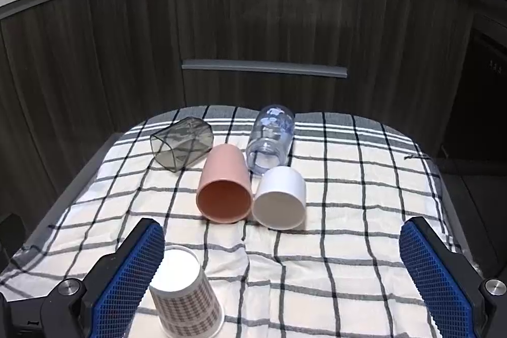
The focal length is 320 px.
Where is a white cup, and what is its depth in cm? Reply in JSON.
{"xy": [278, 208], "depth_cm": 39.3}
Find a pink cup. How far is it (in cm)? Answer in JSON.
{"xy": [232, 178], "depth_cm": 39.0}
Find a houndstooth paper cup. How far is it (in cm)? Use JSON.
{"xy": [187, 303], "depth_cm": 24.0}
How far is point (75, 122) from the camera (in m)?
1.003
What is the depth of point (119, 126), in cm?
127.0
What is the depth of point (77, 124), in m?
1.019
